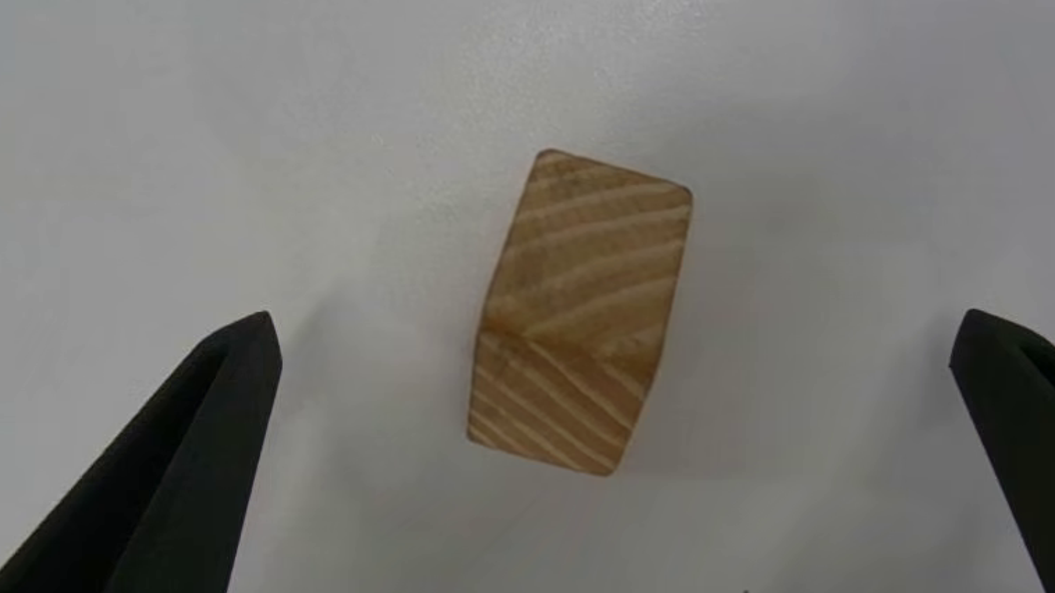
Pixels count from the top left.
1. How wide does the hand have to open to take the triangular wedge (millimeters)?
24 mm
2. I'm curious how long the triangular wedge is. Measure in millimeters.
47 mm
